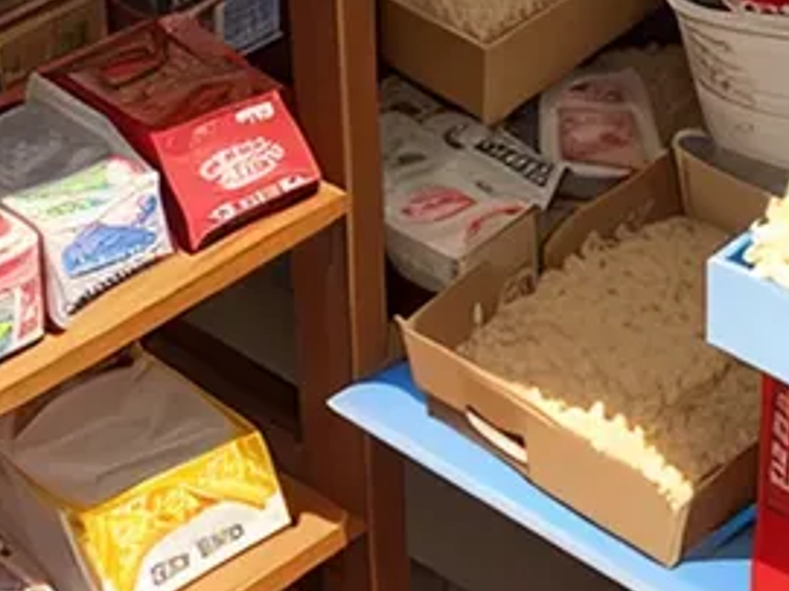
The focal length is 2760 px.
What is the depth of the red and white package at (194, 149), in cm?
248.6
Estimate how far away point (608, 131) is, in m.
2.93
